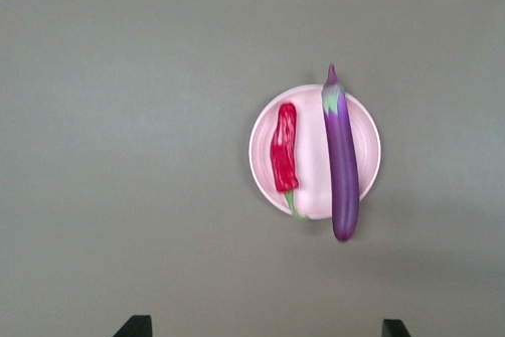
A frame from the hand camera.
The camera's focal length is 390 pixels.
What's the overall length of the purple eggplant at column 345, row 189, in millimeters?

245 millimeters

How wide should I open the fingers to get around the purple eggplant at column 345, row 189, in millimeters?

35 millimeters

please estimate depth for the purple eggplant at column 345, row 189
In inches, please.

21.5 inches

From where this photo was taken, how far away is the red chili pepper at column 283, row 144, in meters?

0.579 meters

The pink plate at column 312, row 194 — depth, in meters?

0.613 meters

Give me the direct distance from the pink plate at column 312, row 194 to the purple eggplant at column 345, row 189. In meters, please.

0.079 meters

